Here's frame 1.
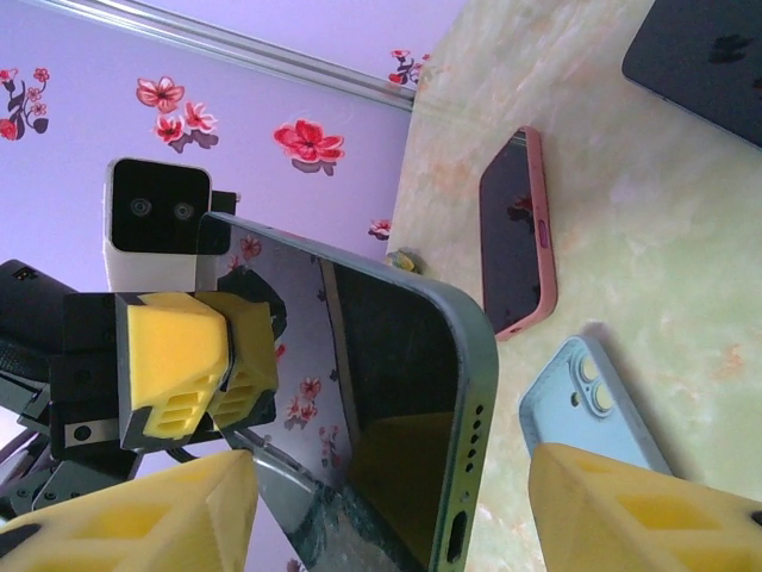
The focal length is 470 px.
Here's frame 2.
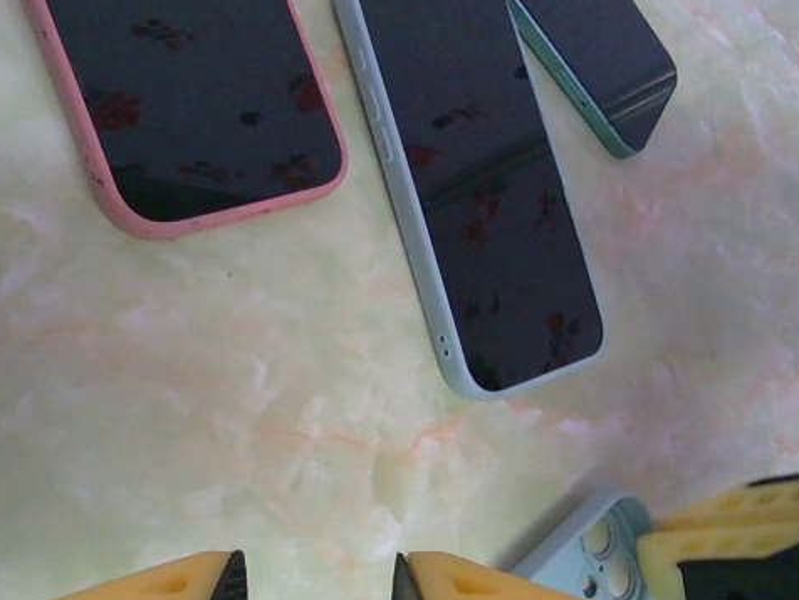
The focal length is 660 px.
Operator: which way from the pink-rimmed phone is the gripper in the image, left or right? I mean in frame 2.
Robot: right
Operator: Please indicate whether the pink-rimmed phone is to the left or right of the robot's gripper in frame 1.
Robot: right
